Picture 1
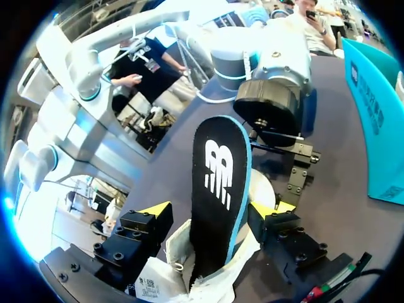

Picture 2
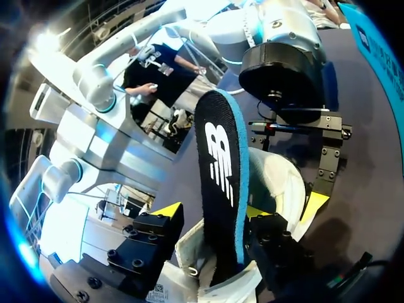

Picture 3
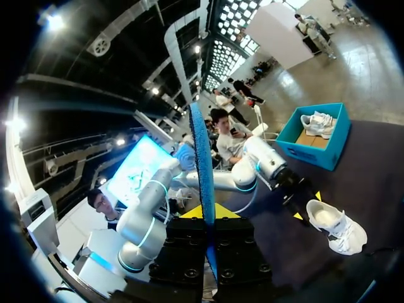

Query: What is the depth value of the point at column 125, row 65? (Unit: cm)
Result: 347.5 cm.
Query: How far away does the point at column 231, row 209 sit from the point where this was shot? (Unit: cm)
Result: 87.3 cm.
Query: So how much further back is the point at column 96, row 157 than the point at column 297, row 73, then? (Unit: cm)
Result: 181.3 cm.
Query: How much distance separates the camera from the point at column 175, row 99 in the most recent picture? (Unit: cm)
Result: 769.4 cm.
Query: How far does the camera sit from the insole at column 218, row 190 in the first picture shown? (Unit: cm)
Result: 11.1 cm.
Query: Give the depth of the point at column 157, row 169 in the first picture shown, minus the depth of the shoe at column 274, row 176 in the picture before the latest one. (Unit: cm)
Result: 32.6 cm.
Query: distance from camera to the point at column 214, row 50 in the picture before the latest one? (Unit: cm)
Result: 27.1 cm.
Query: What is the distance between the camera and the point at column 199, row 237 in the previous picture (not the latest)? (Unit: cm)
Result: 11.4 cm.
